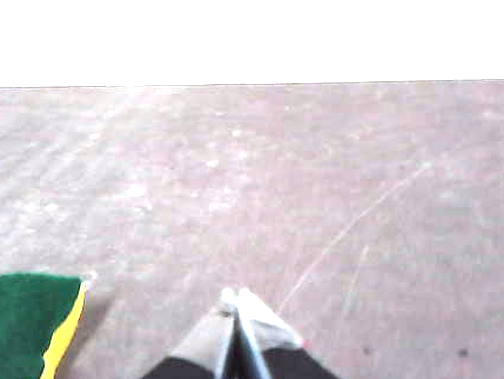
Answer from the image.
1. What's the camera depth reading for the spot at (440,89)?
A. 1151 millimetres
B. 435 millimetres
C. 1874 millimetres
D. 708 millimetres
D
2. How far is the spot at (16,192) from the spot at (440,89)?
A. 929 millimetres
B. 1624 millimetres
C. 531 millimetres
C
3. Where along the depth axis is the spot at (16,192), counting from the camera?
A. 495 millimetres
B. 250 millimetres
A
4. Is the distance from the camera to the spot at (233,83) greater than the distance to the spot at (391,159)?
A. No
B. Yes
B
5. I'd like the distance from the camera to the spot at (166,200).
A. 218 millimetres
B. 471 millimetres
B
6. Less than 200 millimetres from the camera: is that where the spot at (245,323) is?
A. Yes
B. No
A
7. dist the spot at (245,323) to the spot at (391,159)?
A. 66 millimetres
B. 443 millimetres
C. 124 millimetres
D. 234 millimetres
B
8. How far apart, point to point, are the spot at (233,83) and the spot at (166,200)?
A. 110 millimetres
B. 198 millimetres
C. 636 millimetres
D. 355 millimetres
D
